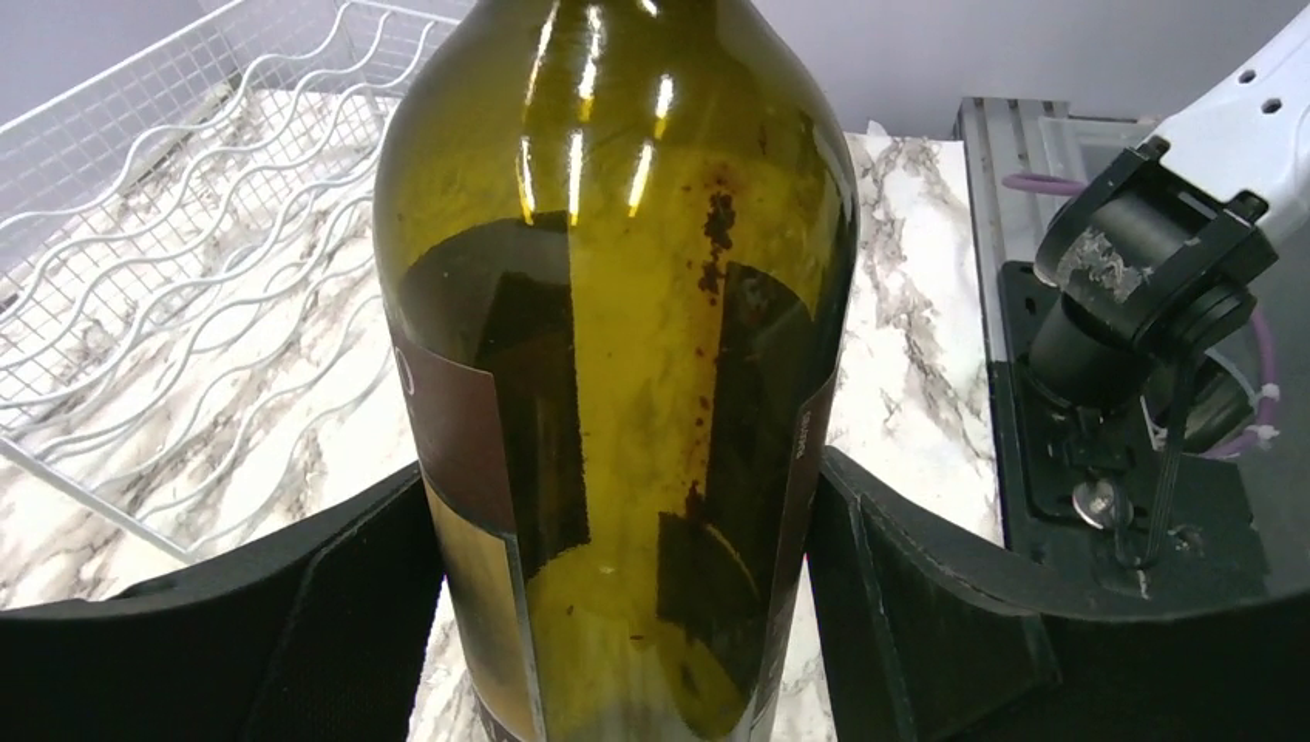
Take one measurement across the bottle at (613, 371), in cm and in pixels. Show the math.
Real size ≈ 6.2 cm
Opposite edges: (399, 371), (834, 371)
Apparent size = 834 - 399 = 435 px
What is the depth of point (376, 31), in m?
0.653
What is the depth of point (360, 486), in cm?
39.4
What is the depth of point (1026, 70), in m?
0.566
